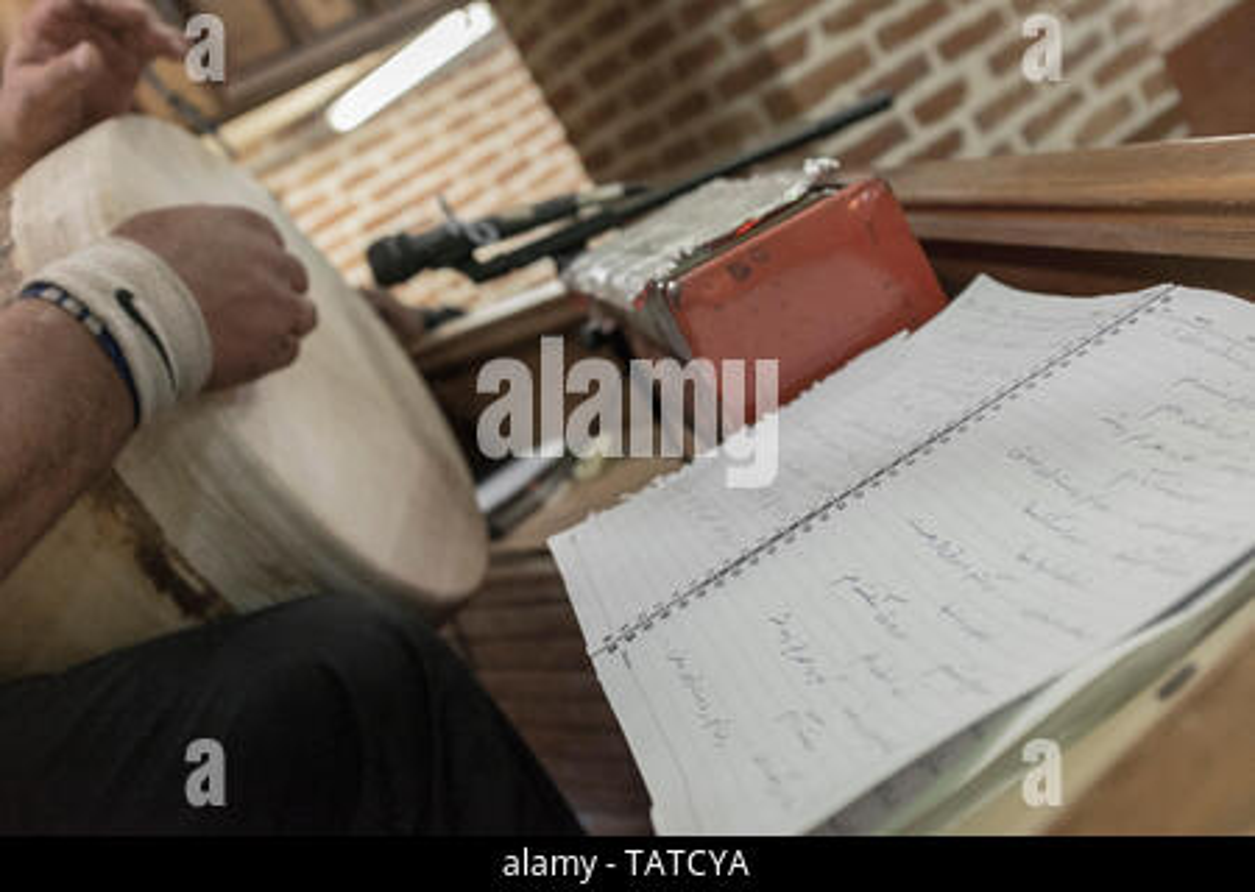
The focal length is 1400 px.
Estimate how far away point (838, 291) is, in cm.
56.9
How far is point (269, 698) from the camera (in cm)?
58.4
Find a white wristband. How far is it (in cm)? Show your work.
Pixel: (143, 319)
Endpoints: (90, 246), (199, 391)
Apparent size = √((199 - 90)² + (391 - 246)²) = 181 px
Real size ≈ 7.5 cm
Distance = focal length × real size / apparent size = 1400 × 7.5 / 181 = 58.0 cm
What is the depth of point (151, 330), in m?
0.58
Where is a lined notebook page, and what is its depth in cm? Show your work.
Pixel: (818, 447)
Endpoints: (573, 597), (1142, 296)
Apparent size = √((1142 - 573)² + (597 - 296)²) = 644 px
Real size ≈ 23.7 cm
Distance = focal length × real size / apparent size = 1400 × 23.7 / 644 = 51.5 cm
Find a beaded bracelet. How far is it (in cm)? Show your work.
Pixel: (90, 327)
Endpoints: (43, 282), (138, 422)
Apparent size = √((138 - 43)² + (422 - 282)²) = 169 px
Real size ≈ 6.7 cm
Distance = focal length × real size / apparent size = 1400 × 6.7 / 169 = 55.5 cm
